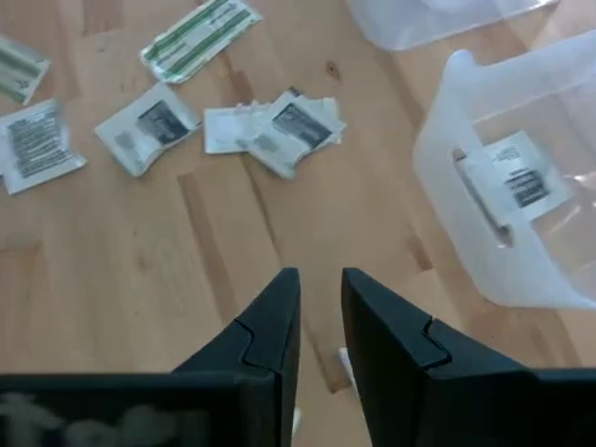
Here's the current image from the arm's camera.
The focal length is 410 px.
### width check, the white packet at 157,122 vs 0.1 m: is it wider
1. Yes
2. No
2

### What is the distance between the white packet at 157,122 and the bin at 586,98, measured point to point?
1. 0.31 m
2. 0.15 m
1

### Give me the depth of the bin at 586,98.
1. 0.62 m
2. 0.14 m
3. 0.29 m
3

